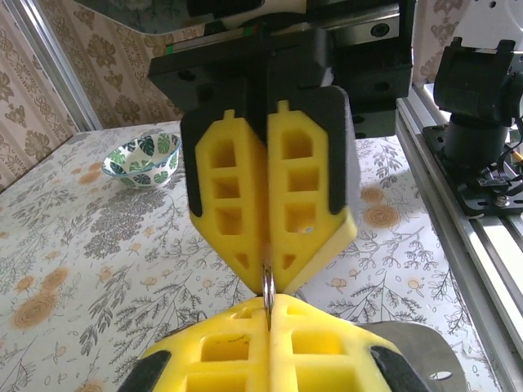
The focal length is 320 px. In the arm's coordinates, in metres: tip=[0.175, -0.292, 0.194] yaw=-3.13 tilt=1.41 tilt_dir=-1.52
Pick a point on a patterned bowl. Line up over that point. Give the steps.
Patterned bowl: pixel (139, 173)
Going straight down, the gripper lands: below the image
Offset right in the image ≈ -0.209 m
Offset up in the image ≈ 0.330 m
Image right, in the arm's axes = (cos(yaw), sin(yaw)) = (cos(-3.13), sin(-3.13)) = (-1.000, -0.012)
Image up, in the arm's axes = (-sin(yaw), cos(yaw)) = (0.012, -1.000)
Move = offset right × image right + offset up × image up = -0.209 × (-1.000, -0.012) + 0.330 × (0.012, -1.000) = (0.213, -0.327) m
Target = tip + move = (0.175, -0.292) + (0.213, -0.327) = (0.388, -0.619) m
Distance to move = √(0.213² + (-0.327)²) = 0.390 m
Lined up before moving (within 0.02 m)? 0.390 ≥ 0.02, so no
